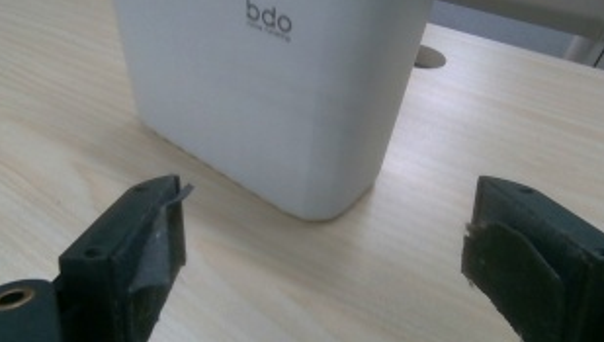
i need the depth for the point at (550, 249) Approximately 7.5 centimetres
Find the container. Give the pixel, then the depth in centimetres. It may not be in the frame, in which case answer 'none'. (266, 63), 16.0 centimetres
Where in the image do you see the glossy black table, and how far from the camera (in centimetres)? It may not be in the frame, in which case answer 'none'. none
which is deeper the point at (358, 116) or the point at (10, 169) The point at (10, 169)
